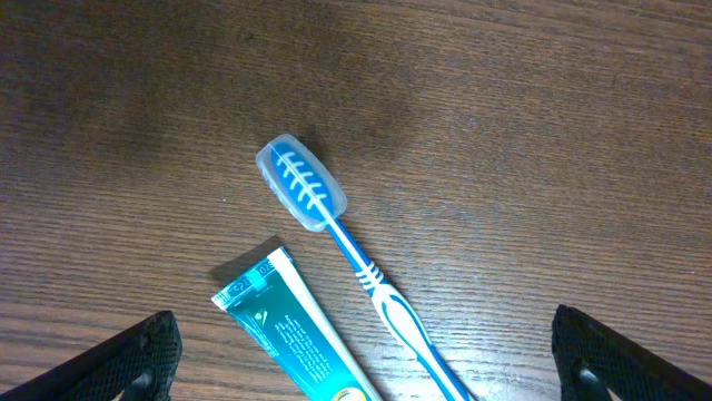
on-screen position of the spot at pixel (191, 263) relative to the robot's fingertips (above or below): Above
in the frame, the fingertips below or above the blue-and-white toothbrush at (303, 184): Below
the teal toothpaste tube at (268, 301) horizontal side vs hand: Left
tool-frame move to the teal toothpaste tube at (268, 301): Left: 3.4 cm, down: 2.7 cm and forward: 4.3 cm
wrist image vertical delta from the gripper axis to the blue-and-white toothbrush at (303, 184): Up: 2.3 cm
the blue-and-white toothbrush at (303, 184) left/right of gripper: Left
